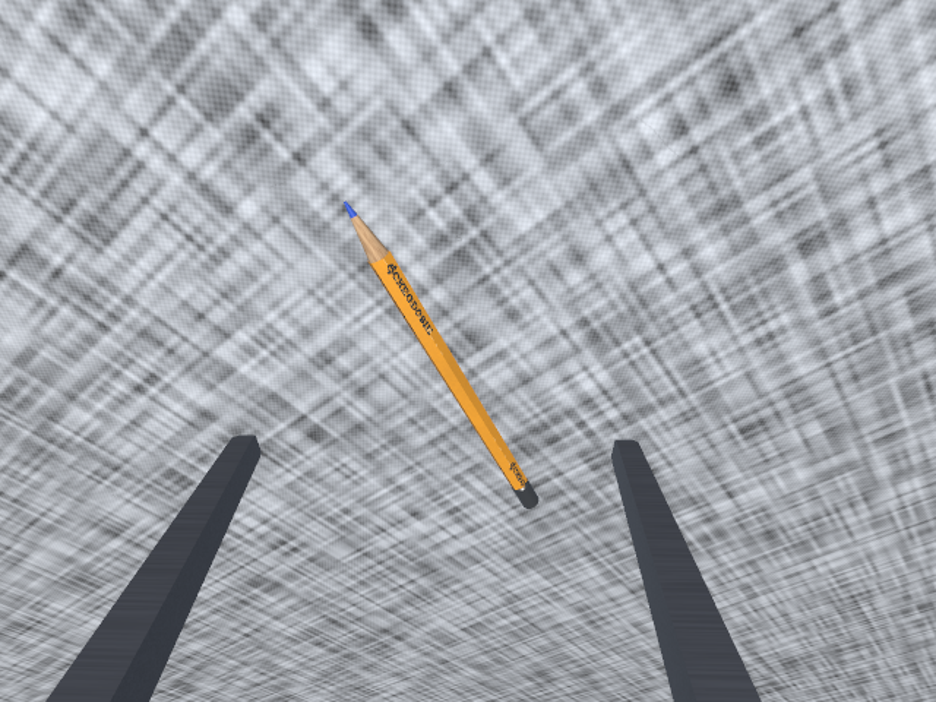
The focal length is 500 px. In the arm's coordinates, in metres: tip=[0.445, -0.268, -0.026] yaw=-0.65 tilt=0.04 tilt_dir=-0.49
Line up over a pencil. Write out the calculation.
Pencil: at (440, 357)
Spot straight below the gripper: (442, 295)
Error right in the picture: about 0.000 m
Error up in the picture: about -0.019 m
Picture right, in the arm's axes = (cos(yaw), sin(yaw)) = (cos(-0.65), sin(-0.65)) = (0.796, -0.605)
Picture up, in the arm's axes = (-sin(yaw), cos(yaw)) = (0.605, 0.796)
Move = error right * picture right + error up * picture up = 0.000 * (0.796, -0.605) + (-0.019) * (0.605, 0.796) = (-0.011, -0.015) m
Target = tip + move = (0.445, -0.268) + (-0.011, -0.015) = (0.434, -0.283) m
Distance to move = sqrt((-0.011)^2 + (-0.015)^2) = 0.019 m
Already lined up (within 0.02 m)? 0.019 < 0.02, so yes
